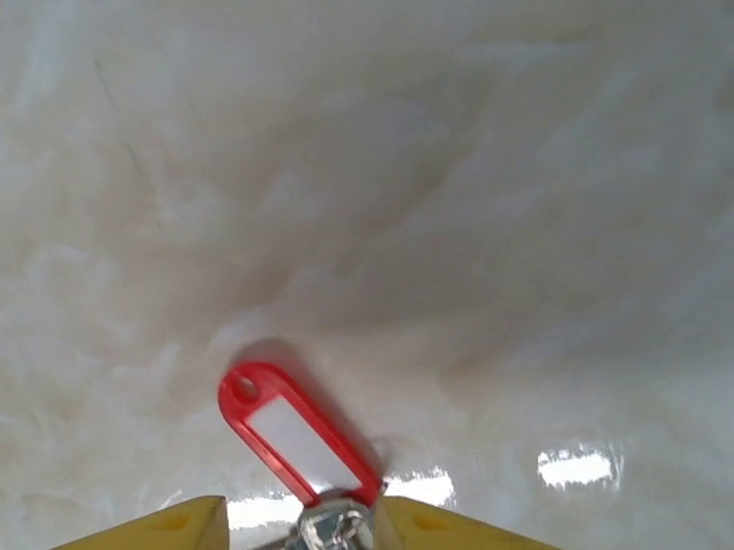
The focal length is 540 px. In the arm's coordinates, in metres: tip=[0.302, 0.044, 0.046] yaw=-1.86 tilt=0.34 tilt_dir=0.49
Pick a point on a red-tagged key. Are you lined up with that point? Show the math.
Red-tagged key: pixel (296, 445)
Where the gripper would land: (336, 437)
Gap right in the image ≈ -0.010 m
Gap up in the image ≈ -0.003 m
Image right, in the arm's axes = (cos(yaw), sin(yaw)) = (cos(-1.86), sin(-1.86)) = (-0.285, -0.958)
Image up, in the arm's axes = (-sin(yaw), cos(yaw)) = (0.958, -0.285)
Move = gap right × image right + gap up × image up = -0.010 × (-0.285, -0.958) + (-0.003) × (0.958, -0.285) = (0.000, 0.010) m
New position = tip + move = (0.302, 0.044) + (0.000, 0.010) = (0.302, 0.054) m
Distance to move = √(0.000² + 0.010²) = 0.010 m
Lined up (within 0.02 m)? 0.010 < 0.02, so yes
